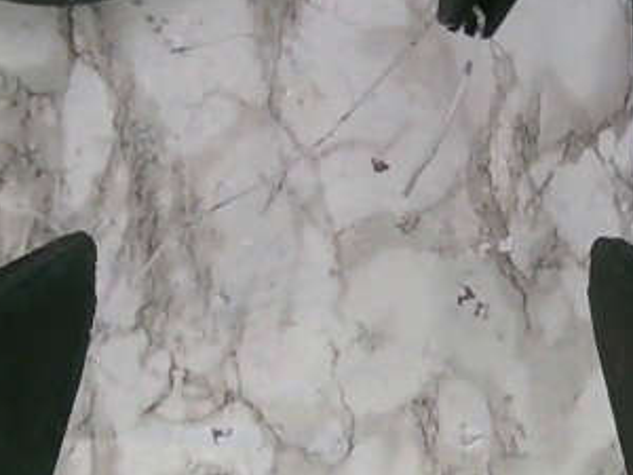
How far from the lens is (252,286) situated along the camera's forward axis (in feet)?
1.371

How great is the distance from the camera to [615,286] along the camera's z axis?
0.131 metres

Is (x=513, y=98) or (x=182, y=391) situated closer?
(x=182, y=391)

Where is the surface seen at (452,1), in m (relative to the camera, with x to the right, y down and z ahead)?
(0.032, -0.055, 0.188)

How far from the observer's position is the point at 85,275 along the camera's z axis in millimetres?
148

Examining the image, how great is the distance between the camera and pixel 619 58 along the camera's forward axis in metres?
0.443

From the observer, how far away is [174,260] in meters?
0.418

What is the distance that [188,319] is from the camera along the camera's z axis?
1.359 feet

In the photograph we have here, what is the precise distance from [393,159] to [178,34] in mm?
132

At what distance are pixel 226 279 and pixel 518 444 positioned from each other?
164mm

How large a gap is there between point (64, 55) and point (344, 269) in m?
0.183

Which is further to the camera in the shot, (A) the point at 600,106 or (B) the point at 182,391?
(A) the point at 600,106

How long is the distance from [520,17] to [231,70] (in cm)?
16.2

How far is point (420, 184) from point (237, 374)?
132 mm

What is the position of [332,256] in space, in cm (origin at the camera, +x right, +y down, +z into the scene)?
(0.9, 0.9, 42.1)

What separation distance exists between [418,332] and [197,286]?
112 millimetres

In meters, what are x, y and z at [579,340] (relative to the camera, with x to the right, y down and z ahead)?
(0.134, 0.052, 0.419)

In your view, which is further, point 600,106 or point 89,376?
point 600,106

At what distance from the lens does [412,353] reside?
415 millimetres

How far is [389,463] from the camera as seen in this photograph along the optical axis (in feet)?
1.336

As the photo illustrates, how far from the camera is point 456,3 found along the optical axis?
0.614 feet
